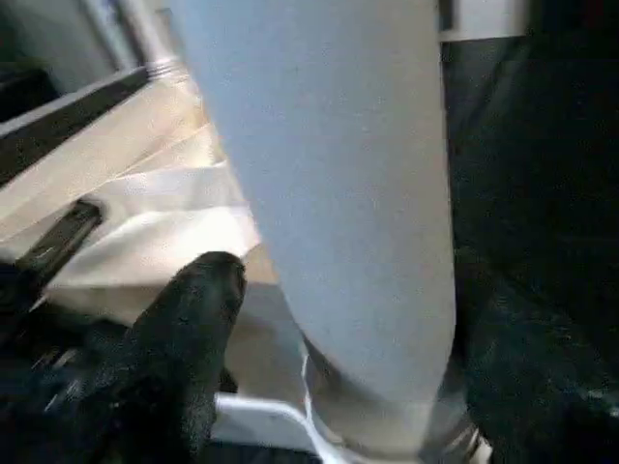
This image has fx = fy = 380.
[INFO] lens-to-surface at (x=540, y=387) distance: 6 cm
